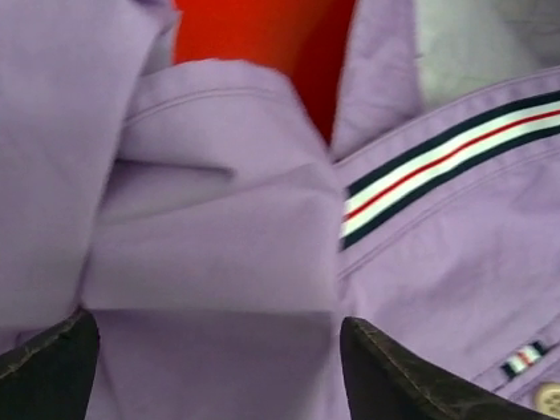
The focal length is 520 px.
So in this frame, is the fabric near (25, 166) off to the right or the left of the gripper?
left
vertically in the picture, does the button go down or up to reach the fabric near (25, 166)?
up
Relative to the button, tell me if the fabric near (25, 166) is right or left in the image.
left
